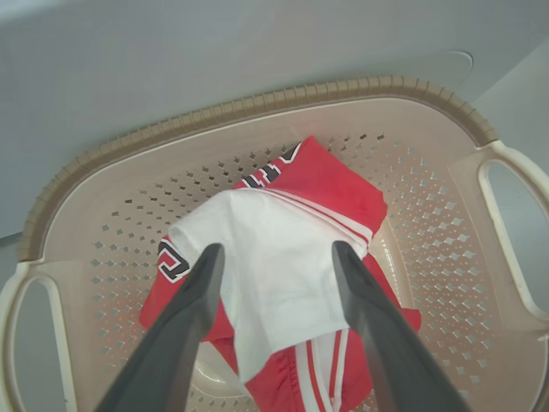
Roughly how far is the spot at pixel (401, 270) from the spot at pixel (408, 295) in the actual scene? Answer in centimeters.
2.8

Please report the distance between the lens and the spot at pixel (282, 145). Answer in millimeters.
227

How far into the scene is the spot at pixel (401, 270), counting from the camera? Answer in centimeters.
31.5

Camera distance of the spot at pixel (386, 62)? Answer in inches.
8.7

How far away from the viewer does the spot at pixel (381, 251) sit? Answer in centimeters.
31.8

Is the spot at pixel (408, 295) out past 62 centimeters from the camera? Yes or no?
No.

